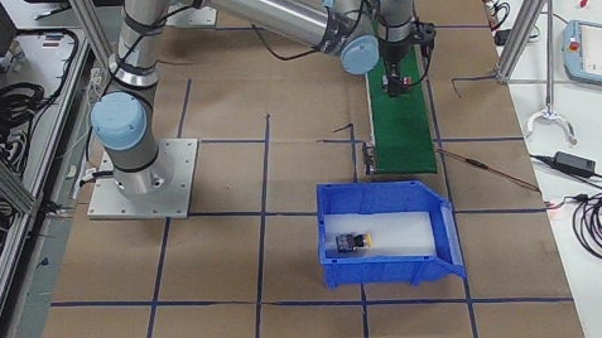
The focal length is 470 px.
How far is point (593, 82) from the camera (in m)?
1.493
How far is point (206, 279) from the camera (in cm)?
109.2
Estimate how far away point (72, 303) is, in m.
1.062
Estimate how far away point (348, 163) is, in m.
1.259
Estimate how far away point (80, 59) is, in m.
2.422
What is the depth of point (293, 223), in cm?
116.4
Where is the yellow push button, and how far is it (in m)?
(345, 242), 1.073 m
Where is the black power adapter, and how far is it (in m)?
(581, 165), 1.316 m
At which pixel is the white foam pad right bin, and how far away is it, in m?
(394, 235), 1.112 m
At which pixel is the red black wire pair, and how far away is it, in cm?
(466, 159), 125.9 cm
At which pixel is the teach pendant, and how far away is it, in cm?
(593, 53), 152.7 cm
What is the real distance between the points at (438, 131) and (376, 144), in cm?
22.3
